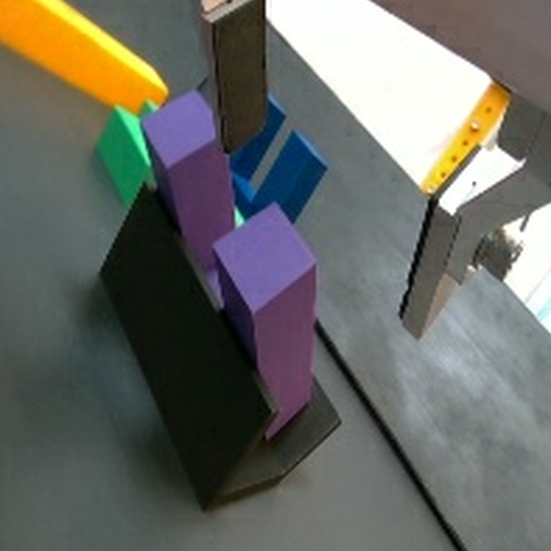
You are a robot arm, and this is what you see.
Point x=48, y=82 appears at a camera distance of 36.4cm.
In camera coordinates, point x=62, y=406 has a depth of 17.2cm.
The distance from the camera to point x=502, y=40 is 6.4cm.
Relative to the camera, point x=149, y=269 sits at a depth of 22.2cm.
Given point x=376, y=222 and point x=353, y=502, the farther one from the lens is point x=376, y=222.
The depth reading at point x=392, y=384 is 39.8cm.
